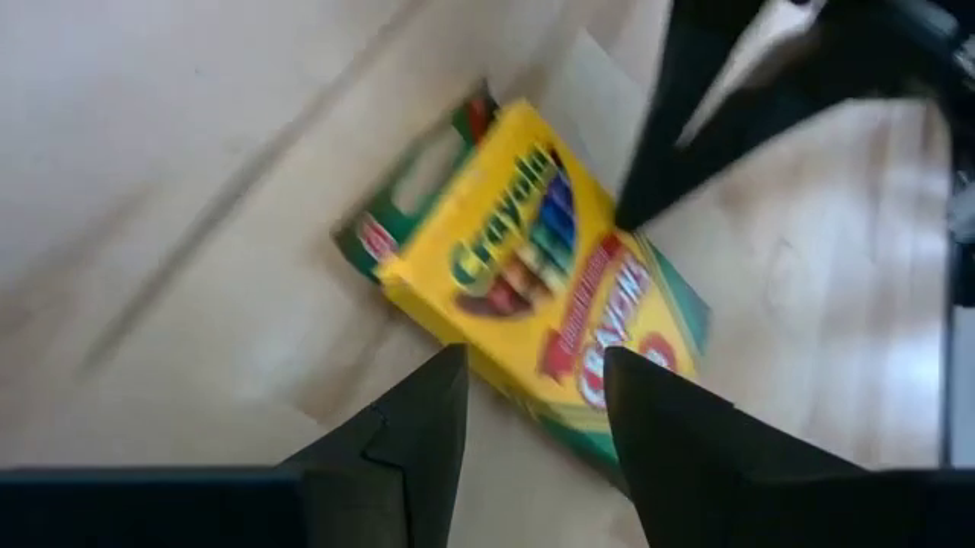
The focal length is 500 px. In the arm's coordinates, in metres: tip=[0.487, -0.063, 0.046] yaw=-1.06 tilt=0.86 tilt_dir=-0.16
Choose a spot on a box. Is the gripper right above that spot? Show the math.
Box: at (526, 282)
Spot straight below the gripper: (504, 369)
Offset right in the image ≈ 0.006 m
Offset up in the image ≈ 0.023 m
Image right, in the arm's axes = (cos(yaw), sin(yaw)) = (cos(-1.06), sin(-1.06)) = (0.489, -0.872)
Image up, in the arm's axes = (-sin(yaw), cos(yaw)) = (0.872, 0.489)
Move = offset right · image right + offset up · image up = 0.006 · (0.489, -0.872) + 0.023 · (0.872, 0.489) = (0.023, 0.006) m
Target = tip + move = (0.487, -0.063) + (0.023, 0.006) = (0.510, -0.057) m
Length of the move = √(0.023² + 0.006²) = 0.024 m
Lined up (within 0.02 m)? 0.024 ≥ 0.02, so no
